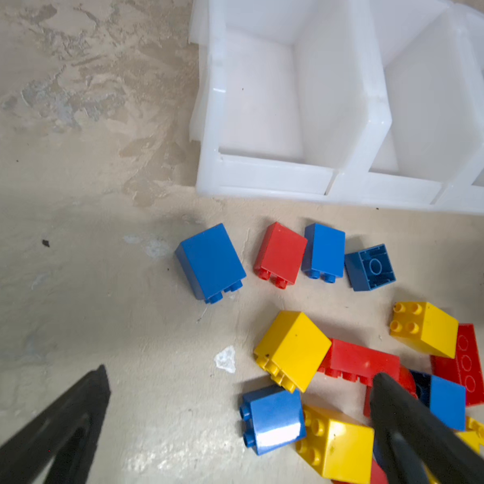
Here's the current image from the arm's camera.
Relative position in the image: is the blue lego located at (209,259) right or left of the yellow brick located at (292,350)? Left.
quick one: does the small blue brick located at (367,264) move right or left to get to the blue lego located at (209,259)? Left.
Going by the picture alone, is the yellow brick located at (292,350) up or down from the blue lego located at (209,259)? One word. Down.
Is advancing the gripper 46 millimeters enough to take its fingertips past the yellow brick located at (292,350)? No.
Starting at the yellow brick located at (292,350) in the picture, would you move down or up to reach the small blue brick located at (367,264)? Up.
